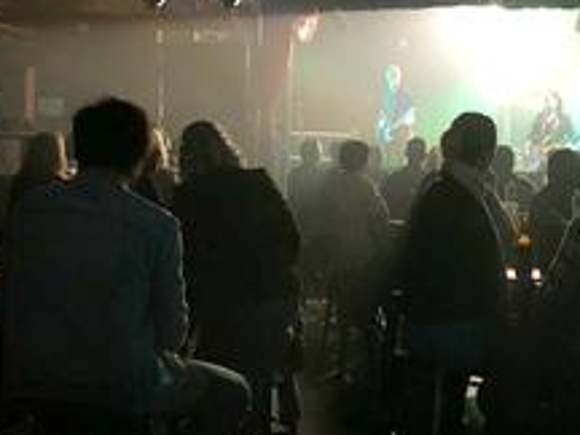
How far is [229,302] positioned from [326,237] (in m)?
3.26

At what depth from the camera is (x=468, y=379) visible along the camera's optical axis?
458 centimetres

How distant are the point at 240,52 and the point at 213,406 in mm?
13308

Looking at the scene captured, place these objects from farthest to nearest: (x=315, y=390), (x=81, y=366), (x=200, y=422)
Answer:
(x=315, y=390) → (x=200, y=422) → (x=81, y=366)

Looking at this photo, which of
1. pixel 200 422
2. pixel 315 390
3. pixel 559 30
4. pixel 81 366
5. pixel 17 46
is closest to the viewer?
pixel 81 366

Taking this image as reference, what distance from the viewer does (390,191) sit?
9473 millimetres

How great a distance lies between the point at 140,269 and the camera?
3291 millimetres

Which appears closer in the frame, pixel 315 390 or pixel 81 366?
pixel 81 366

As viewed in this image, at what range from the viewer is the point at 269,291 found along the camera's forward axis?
4.82 meters

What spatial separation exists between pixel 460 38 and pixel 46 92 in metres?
8.33

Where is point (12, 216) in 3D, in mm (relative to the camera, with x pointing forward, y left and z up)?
(3420, 722, 4)

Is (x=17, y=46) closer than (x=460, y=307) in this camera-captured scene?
No

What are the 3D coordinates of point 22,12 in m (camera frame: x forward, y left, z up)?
(15.48, 3.15, 2.44)

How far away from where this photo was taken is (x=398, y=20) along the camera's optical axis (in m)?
21.3

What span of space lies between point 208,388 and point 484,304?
1172 mm

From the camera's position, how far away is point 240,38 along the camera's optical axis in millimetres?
16781

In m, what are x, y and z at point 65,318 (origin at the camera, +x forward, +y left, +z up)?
(3.28, 0.56, -0.25)

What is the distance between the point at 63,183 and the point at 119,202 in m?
0.16

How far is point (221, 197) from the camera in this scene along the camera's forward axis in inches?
188

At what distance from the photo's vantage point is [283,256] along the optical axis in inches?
191

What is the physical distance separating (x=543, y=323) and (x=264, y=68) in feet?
41.7

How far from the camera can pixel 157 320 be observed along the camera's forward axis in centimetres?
338

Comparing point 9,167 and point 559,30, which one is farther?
point 559,30
